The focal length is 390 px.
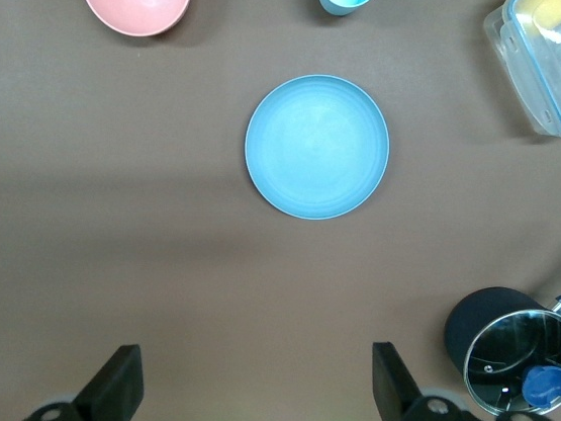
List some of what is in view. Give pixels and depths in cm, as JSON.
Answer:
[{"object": "blue plate", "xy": [316, 147], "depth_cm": 55.7}]

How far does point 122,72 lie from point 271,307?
40.5 cm

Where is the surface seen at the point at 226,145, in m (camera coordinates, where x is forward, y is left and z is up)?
(0.560, 0.077, 0.093)

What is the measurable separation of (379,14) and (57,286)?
2.034 ft

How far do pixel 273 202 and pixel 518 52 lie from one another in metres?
0.369

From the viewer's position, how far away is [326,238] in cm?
58.9

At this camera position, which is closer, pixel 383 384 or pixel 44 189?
pixel 383 384

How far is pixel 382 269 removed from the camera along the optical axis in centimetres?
59.9

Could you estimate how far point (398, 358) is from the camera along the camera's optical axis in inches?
5.27

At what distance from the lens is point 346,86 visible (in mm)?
534

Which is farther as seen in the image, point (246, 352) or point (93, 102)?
point (246, 352)

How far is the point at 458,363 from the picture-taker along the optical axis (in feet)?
1.879

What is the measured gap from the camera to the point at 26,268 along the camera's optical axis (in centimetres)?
59.9

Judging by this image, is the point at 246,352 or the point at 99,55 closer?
the point at 99,55

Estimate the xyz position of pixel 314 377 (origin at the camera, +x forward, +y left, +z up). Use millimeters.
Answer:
(637, -56, -272)

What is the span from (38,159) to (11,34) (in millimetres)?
170

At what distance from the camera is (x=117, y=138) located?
558mm

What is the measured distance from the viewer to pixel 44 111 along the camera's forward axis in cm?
55.1
